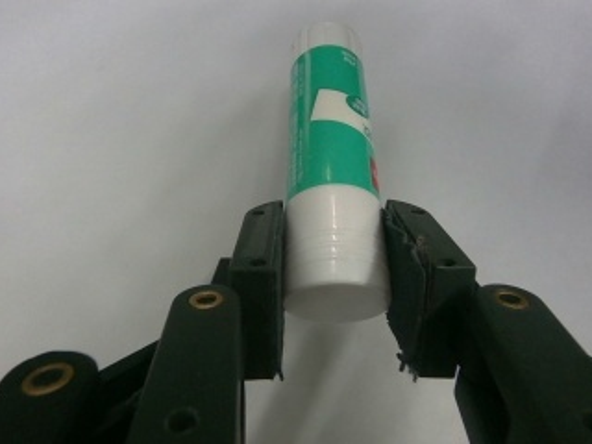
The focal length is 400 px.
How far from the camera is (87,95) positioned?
0.606 ft

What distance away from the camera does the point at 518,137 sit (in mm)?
177

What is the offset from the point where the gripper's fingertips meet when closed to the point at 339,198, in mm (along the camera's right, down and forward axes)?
(0, -12, -28)

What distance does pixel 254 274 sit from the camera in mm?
69

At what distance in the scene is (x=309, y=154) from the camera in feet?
0.309

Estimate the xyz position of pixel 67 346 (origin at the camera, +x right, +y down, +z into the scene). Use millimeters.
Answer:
(-73, 40, 127)

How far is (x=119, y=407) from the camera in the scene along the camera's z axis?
0.063 metres

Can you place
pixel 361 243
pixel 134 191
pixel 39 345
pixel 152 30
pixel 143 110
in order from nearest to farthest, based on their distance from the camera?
pixel 361 243 → pixel 39 345 → pixel 134 191 → pixel 143 110 → pixel 152 30

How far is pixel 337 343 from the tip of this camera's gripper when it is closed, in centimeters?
3.5

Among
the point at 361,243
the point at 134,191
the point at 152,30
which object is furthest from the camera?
the point at 152,30

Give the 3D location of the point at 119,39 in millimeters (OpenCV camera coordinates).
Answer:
(-91, -94, 206)

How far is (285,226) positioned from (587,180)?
14.6 cm

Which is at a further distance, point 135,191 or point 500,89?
point 500,89

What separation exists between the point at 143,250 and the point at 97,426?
0.092 metres

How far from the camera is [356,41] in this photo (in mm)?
125

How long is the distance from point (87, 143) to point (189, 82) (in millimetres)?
54

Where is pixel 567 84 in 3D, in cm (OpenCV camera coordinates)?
(13.3, -6.8, 19.6)

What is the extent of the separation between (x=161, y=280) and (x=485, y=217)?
0.403ft

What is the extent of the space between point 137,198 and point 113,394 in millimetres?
104

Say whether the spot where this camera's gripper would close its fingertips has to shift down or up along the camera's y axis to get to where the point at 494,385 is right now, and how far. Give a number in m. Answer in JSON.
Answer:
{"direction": "down", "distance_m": 0.017}

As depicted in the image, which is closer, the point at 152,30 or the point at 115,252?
the point at 115,252

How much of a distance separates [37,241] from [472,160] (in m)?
0.174

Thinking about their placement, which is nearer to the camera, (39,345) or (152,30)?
(39,345)

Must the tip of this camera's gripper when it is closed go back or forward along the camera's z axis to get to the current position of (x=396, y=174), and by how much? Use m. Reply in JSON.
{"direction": "forward", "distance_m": 0.051}

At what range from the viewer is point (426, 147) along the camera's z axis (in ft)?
0.567

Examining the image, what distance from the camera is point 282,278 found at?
8.3 cm

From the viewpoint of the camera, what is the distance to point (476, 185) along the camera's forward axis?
0.163 meters
